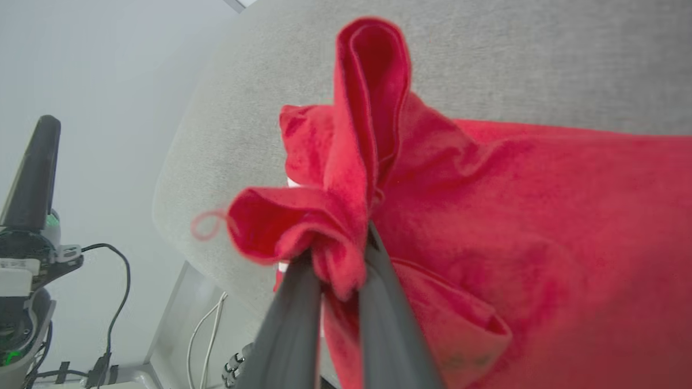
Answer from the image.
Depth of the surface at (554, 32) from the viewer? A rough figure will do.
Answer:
0.17 meters.
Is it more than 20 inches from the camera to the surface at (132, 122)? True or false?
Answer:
True.
